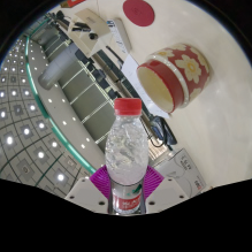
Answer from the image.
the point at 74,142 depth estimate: 3.38 m
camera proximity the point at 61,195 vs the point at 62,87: The point at 61,195
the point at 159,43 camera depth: 0.14 m
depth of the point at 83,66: 4.84 m
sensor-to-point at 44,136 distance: 2.10 m
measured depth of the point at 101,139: 5.27 m
